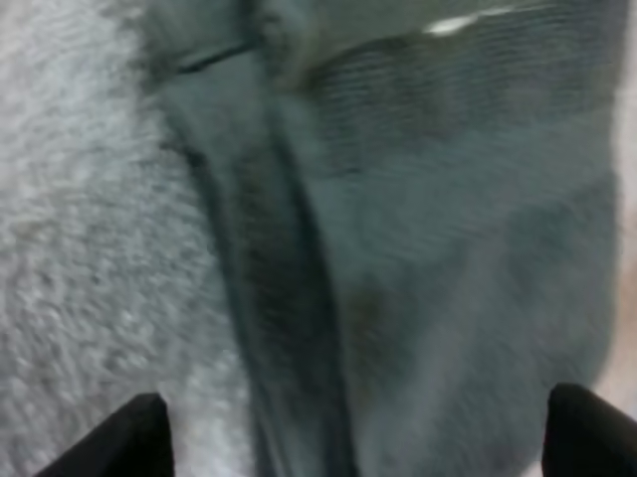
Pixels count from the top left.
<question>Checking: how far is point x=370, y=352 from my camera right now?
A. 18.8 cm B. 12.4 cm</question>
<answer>B.</answer>
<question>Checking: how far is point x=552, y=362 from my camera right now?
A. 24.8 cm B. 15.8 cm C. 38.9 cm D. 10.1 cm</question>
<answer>B.</answer>
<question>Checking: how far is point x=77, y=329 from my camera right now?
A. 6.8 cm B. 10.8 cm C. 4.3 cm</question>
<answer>B.</answer>
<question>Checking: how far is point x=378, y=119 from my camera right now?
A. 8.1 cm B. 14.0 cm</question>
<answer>B.</answer>
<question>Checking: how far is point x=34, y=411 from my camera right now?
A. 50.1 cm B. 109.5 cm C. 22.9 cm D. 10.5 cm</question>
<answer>D.</answer>
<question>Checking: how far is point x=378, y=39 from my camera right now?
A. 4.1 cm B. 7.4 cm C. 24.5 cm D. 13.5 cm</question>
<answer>D.</answer>
